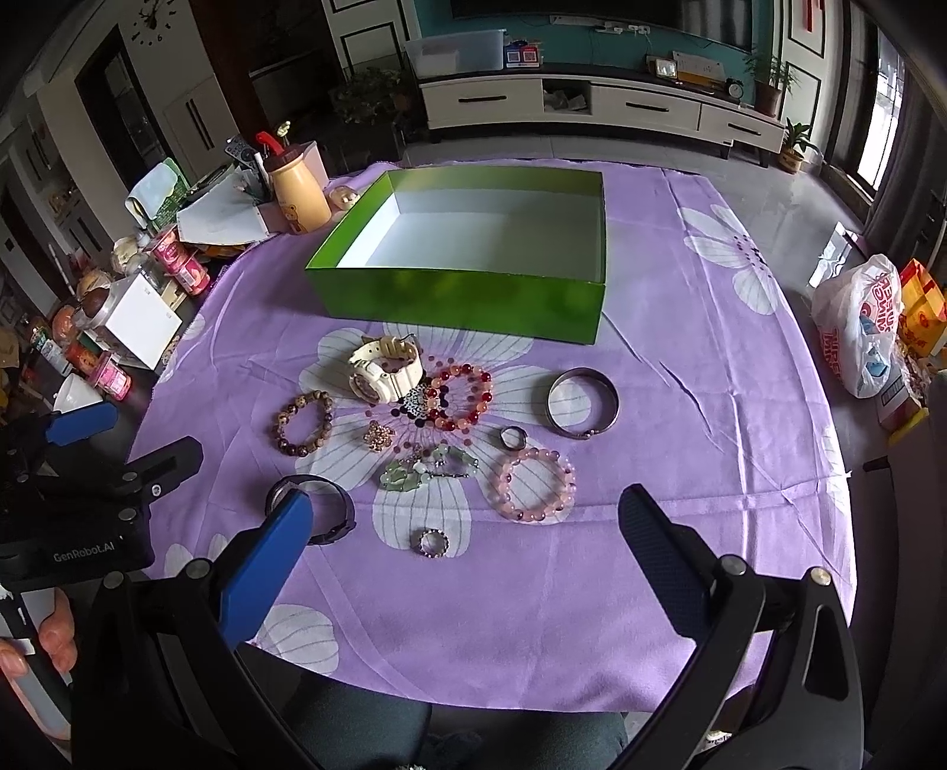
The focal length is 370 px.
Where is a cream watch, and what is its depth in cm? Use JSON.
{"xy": [376, 386], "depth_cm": 28.1}
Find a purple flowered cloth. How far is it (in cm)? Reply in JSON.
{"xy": [531, 616], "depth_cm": 20.4}
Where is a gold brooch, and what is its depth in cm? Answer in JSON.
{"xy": [379, 437], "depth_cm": 28.6}
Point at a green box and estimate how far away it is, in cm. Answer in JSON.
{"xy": [501, 250], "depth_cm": 39.3}
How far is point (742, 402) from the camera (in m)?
0.256
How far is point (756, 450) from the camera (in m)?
0.231
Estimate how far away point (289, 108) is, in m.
2.246
